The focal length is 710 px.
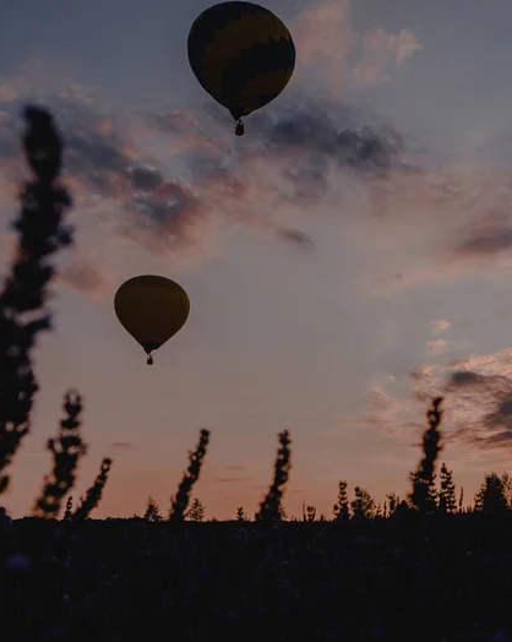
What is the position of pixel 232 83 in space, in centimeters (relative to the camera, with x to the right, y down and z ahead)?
(-79, -782, 2365)

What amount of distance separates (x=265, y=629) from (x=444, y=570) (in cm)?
360

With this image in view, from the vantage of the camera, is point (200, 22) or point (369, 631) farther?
point (200, 22)

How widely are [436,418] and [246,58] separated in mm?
19953

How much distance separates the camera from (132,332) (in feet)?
96.5

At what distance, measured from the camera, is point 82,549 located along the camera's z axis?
14033mm

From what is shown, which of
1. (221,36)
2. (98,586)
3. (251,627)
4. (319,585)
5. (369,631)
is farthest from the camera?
(221,36)

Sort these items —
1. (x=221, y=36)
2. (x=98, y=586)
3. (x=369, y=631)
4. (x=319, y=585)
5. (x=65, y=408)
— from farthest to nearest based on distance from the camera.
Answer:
(x=221, y=36) > (x=65, y=408) > (x=98, y=586) > (x=319, y=585) > (x=369, y=631)

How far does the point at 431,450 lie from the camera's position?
18.2 ft

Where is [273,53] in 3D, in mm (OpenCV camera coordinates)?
(585, -8815, 23607)

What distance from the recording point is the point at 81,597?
9001 millimetres

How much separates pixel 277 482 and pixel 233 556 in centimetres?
277

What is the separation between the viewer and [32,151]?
9.92m

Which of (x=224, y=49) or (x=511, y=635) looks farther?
(x=224, y=49)

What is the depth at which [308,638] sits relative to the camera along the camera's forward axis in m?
5.92

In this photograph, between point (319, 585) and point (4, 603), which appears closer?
point (4, 603)

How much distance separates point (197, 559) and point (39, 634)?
462 cm

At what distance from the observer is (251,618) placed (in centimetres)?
645

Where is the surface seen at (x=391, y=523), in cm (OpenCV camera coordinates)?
(254, 380, 1333)

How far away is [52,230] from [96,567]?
19.7ft

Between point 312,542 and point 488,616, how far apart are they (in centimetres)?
543

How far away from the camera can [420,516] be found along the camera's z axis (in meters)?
6.07

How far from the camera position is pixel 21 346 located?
6.93 m
